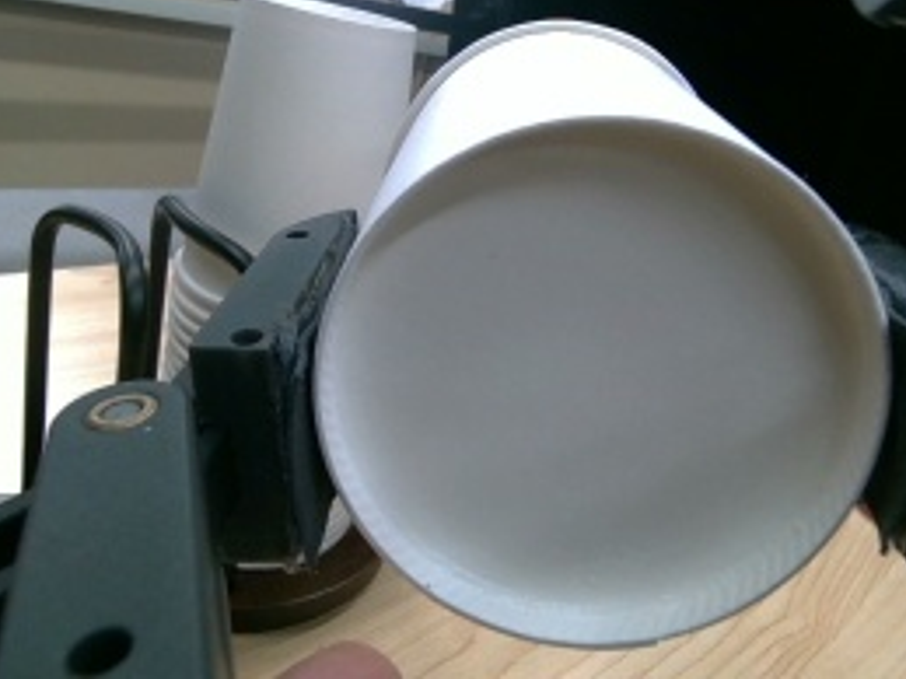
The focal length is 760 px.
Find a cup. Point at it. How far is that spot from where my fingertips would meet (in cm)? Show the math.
Where the fingertips would meet: pixel (561, 309), depth ≈ 11.4 cm
Cup: pixel (596, 365), depth ≈ 8.0 cm
Ahead = object depth - fingertip depth = 8.0 - 11.4 = -3.4 cm
Right of the fingertips ≈ 0.1 cm
Down from the fingertips ≈ 0.4 cm
Distance = √(ahead² + right² + down²) = √((-3.4)² + 0.1² + 0.4²) = 3.4 cm
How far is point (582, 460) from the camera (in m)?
0.082
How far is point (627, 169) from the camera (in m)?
0.076
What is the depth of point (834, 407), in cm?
8.0
